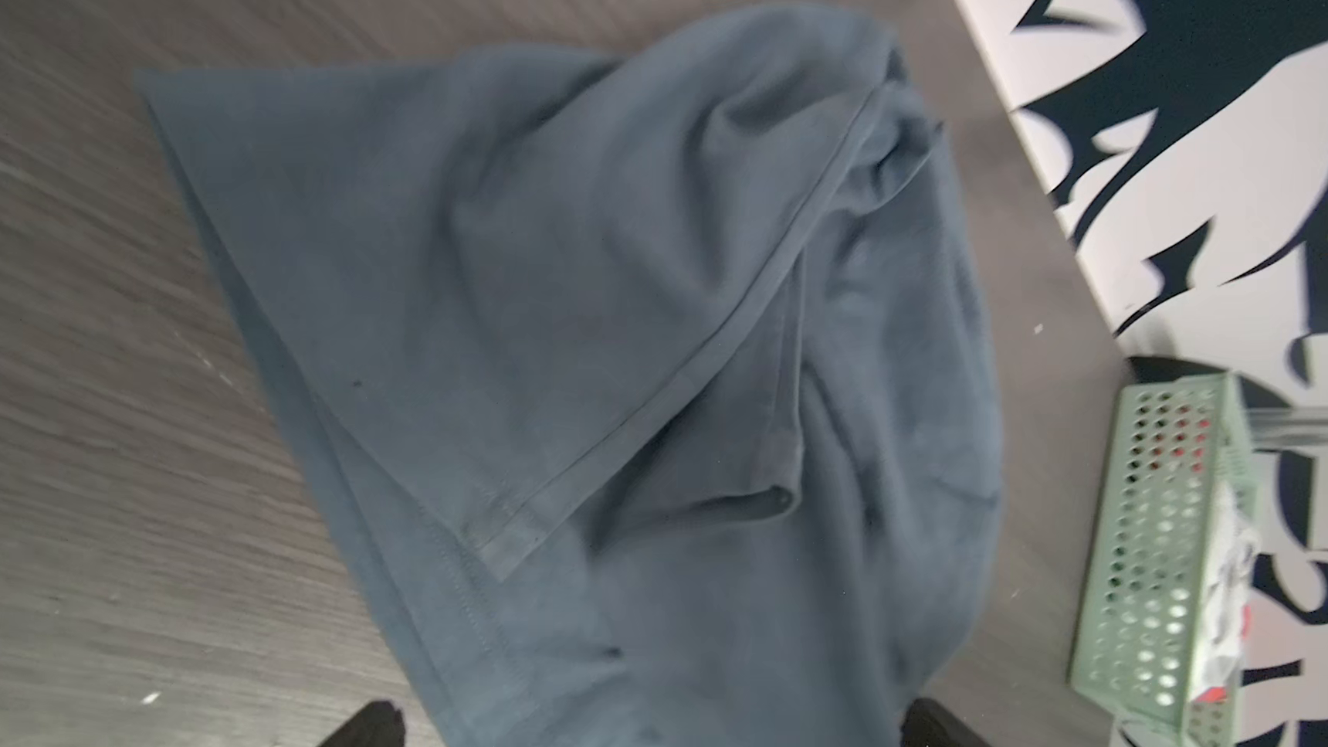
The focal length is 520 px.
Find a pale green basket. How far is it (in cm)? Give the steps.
Pixel: (1180, 436)
Edges: (1151, 730), (1180, 379)
Span in pixels = √((1180 - 1151)² + (730 - 379)²) = 352 px
Physical span ≈ 32.0 cm
Distance from the camera = focal length · physical span / span in pixels = 520 · 32.0 / 352 = 47.3 cm
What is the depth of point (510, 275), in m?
0.18
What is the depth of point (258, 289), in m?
0.14
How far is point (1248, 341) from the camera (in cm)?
55.3
